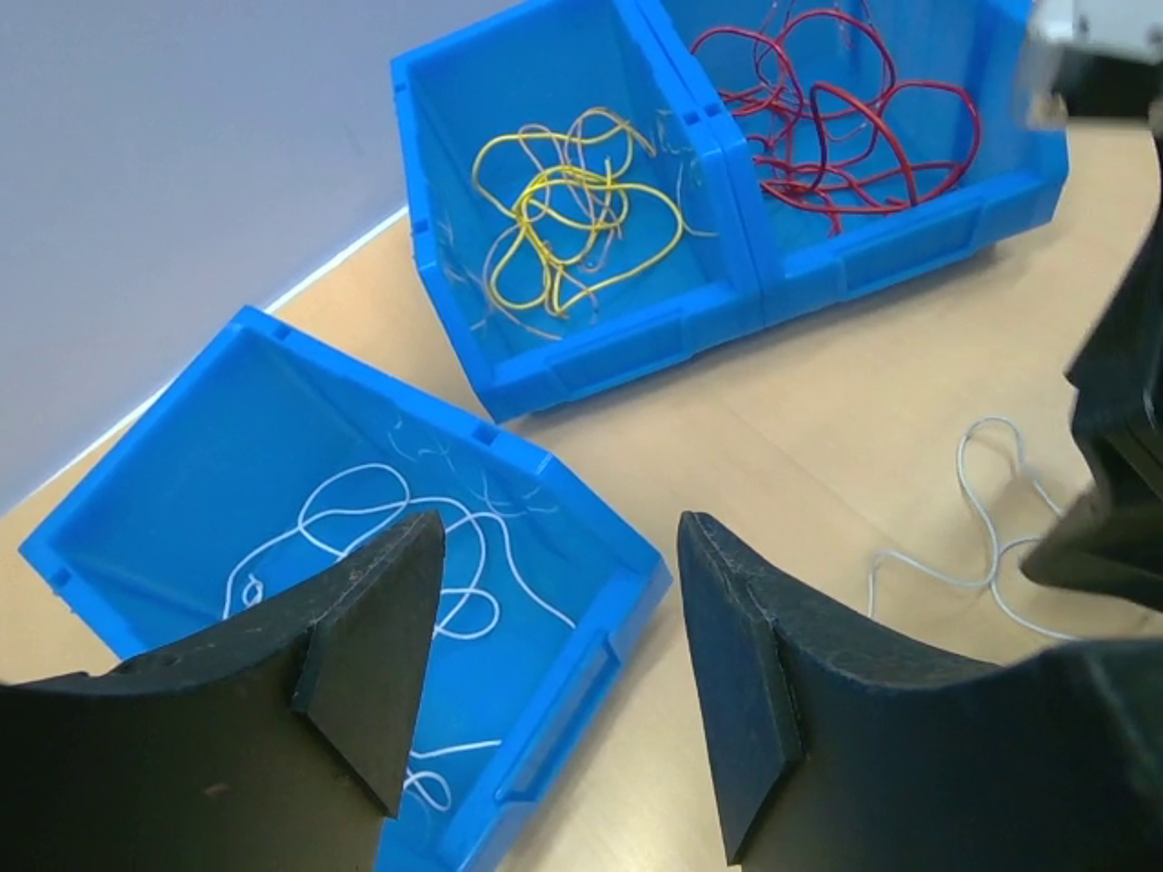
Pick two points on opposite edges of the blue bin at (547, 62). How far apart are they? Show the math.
Real span: about 14.9 cm
Edge pixels: (417, 256), (713, 137)
Span in the image = sqrt((713 - 417)^2 + (256 - 137)^2) = 319 px
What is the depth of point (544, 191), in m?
0.49
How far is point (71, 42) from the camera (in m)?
0.38
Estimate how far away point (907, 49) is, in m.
0.40
